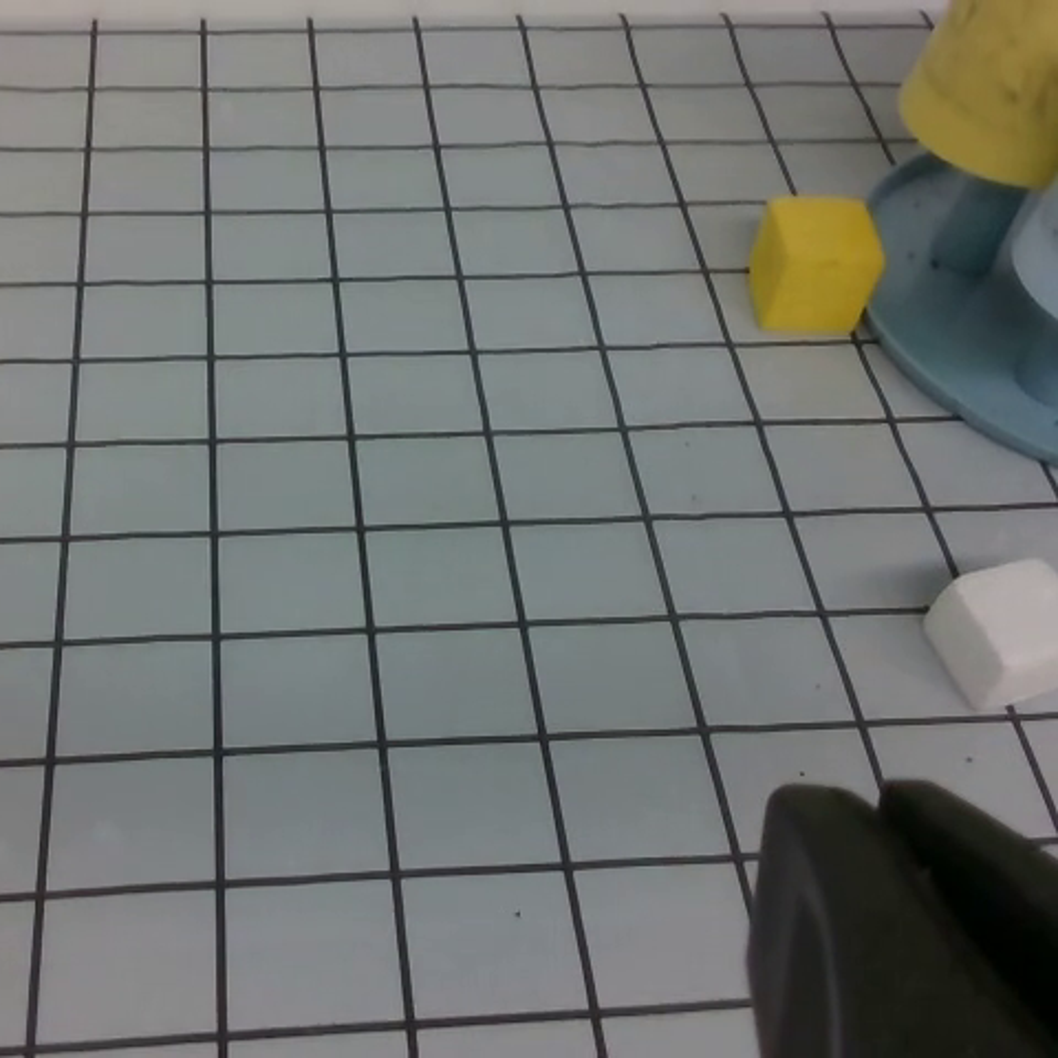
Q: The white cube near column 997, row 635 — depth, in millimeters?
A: Approx. 435 mm.
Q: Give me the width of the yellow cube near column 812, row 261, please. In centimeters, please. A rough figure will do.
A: Approx. 5 cm.
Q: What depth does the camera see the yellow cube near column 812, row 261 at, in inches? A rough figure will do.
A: Approx. 21 in.
